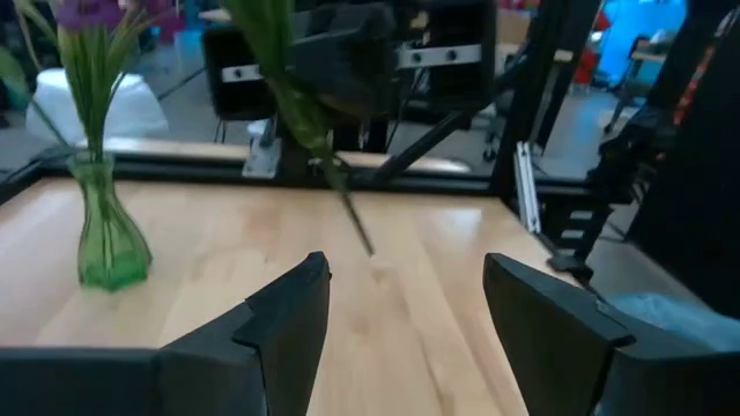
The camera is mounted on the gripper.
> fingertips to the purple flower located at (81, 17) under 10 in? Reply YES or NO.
NO
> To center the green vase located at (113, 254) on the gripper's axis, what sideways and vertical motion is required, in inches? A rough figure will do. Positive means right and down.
[-10, 4]
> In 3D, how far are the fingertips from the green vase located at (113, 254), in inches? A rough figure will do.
14
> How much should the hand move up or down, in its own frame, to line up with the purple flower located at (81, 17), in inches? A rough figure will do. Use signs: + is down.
-4
